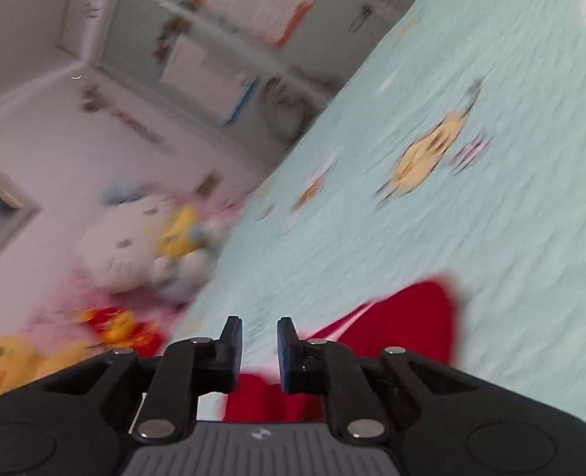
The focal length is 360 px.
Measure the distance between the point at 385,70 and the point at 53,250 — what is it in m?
1.575

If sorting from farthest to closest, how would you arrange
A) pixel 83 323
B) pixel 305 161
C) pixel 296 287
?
1. pixel 83 323
2. pixel 305 161
3. pixel 296 287

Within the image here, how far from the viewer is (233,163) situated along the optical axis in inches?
95.50

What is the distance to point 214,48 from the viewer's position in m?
1.951

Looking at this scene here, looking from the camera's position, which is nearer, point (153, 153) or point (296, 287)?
point (296, 287)

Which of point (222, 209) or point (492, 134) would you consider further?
point (222, 209)

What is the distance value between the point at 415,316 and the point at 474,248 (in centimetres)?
5.3

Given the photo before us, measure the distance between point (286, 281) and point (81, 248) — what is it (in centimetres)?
115.8

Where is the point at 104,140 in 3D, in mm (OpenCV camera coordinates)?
(-1146, -605, 1911)

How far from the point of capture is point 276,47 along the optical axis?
1.877 m

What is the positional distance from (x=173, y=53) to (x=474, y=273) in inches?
94.00

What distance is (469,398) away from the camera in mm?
64

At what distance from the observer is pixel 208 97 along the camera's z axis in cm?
220.0

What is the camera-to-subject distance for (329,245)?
382 mm

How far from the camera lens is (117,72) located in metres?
2.200

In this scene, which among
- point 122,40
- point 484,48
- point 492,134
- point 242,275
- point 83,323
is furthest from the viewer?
point 122,40

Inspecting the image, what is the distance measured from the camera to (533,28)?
21.0 centimetres

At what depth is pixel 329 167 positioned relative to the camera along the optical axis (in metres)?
0.590

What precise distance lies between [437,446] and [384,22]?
201.4 cm

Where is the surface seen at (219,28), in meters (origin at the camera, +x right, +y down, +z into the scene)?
(-0.417, -1.269, 1.854)

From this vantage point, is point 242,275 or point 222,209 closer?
point 242,275

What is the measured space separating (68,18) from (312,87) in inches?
76.22

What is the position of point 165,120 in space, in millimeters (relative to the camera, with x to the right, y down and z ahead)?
(-871, -826, 2275)
